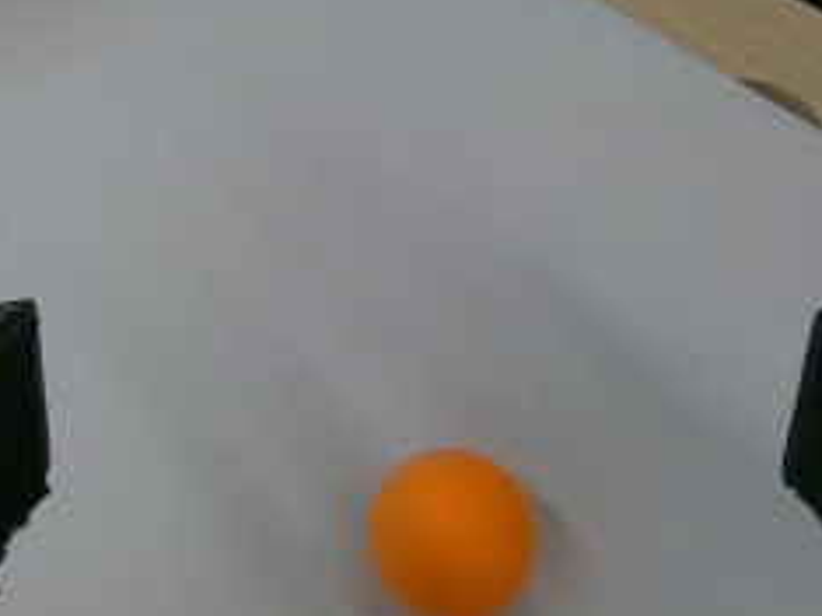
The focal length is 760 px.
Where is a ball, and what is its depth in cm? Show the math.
Pixel: (452, 533)
Edge pixels: (369, 537), (536, 537)
Size in the image = 536 - 369 = 167 px
Physical size ~ 3.8 cm
Depth = focal length * physical size / size in the image = 760 * 3.8 / 167 = 17.3 cm
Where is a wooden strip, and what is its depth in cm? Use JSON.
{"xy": [732, 22], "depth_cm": 34.6}
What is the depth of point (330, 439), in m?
0.210
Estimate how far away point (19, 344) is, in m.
0.081
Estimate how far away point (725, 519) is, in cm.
19.7
